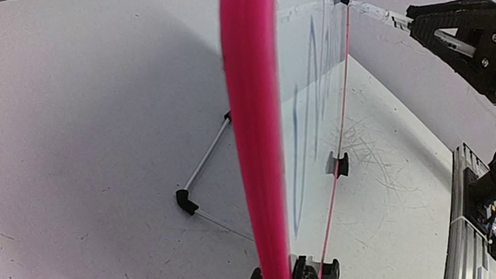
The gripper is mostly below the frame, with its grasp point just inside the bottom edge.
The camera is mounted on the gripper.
Q1. Determine, in the wrist camera frame, whether the TCP must shift up or down to point straight at the pink-framed glossy whiteboard seen at 274,134.
A1. up

Q2. Sideways move to line up with the pink-framed glossy whiteboard seen at 274,134, please. (Unit: metres) Just the number. Count left as positive.
A2. 0.002

Q3. Tell me how far into the scene the pink-framed glossy whiteboard seen at 274,134 sits, measured from the camera. (Unit: metres) Just the number.
A3. 0.045

